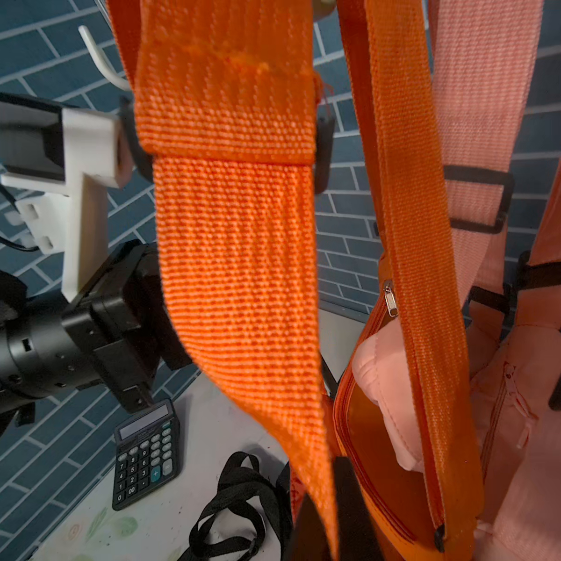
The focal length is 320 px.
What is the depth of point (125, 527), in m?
0.50
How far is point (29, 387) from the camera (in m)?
0.17
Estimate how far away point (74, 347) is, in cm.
16.6
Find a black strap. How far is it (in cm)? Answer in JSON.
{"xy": [241, 482], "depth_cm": 44.0}
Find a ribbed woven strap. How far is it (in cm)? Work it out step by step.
Position in the image: (225, 75)
Edges: (162, 282), (316, 274)
Size in the image = sqrt((316 - 162)^2 + (282 - 274)^2) = 154 px
True size: about 3.2 cm
Distance = focal length * true size / size in the image = 320 * 3.2 / 154 = 6.6 cm
